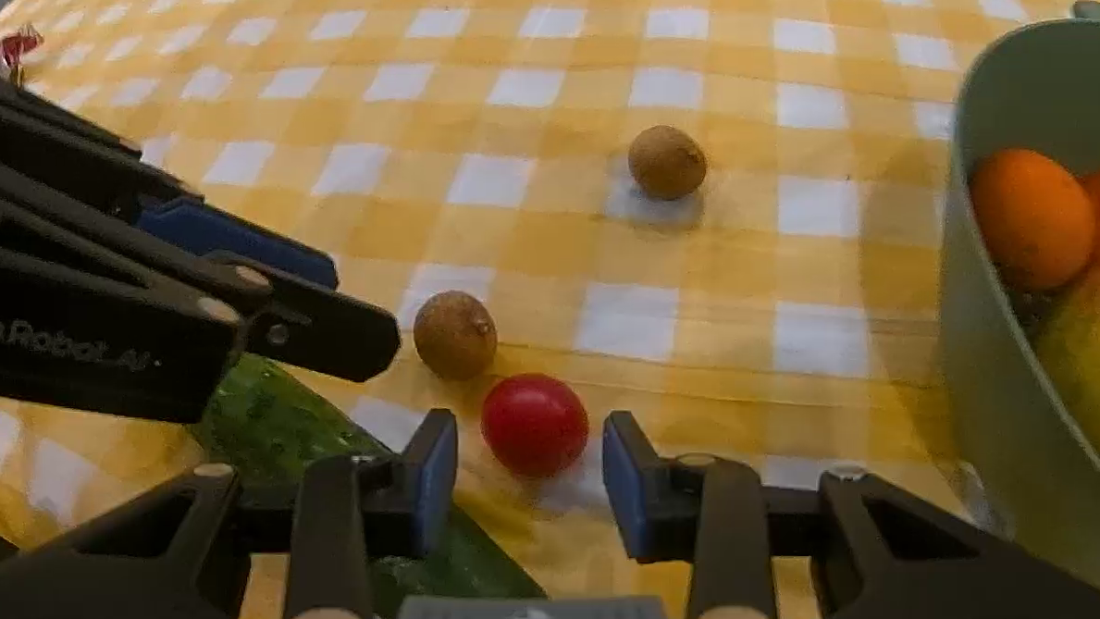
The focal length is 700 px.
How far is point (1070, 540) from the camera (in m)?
0.108
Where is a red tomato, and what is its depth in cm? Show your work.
Location: (534, 425)
Endpoints: (535, 374), (535, 481)
Apparent span = 481 - 374 = 107 px
True span ≈ 3.0 cm
Distance from the camera = focal length × true span / apparent span = 700 × 3.0 / 107 = 19.6 cm
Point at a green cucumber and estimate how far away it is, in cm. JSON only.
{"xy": [284, 427], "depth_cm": 17.3}
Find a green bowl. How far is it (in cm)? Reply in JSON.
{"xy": [995, 379], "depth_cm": 12.4}
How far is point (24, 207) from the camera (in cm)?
9.0
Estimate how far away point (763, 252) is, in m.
0.230
